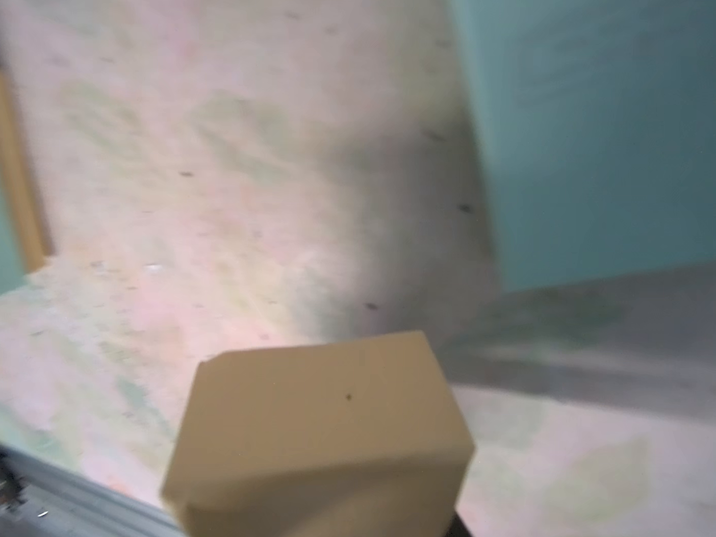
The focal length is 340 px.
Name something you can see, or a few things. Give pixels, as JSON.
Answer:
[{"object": "tan box", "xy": [320, 435]}]

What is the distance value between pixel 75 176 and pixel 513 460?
0.191 m

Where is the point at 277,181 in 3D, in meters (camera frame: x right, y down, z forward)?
(-0.025, -0.025, 0.104)

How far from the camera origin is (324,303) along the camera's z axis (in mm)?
117

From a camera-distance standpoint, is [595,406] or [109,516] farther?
[109,516]

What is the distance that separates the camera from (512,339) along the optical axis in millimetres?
102

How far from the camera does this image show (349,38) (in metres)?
0.083

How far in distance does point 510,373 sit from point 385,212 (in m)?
0.058

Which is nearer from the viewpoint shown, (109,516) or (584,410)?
(584,410)

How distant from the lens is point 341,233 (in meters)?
0.105

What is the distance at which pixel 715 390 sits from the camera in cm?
9.3

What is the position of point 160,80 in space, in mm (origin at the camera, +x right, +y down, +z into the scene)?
(-61, -54, 102)

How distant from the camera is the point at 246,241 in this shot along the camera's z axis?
0.117 m

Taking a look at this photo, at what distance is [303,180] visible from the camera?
101mm

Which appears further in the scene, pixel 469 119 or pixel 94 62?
pixel 94 62

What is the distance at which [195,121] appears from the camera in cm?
10.4

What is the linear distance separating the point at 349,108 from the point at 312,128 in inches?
0.46

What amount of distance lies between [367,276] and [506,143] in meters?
0.052
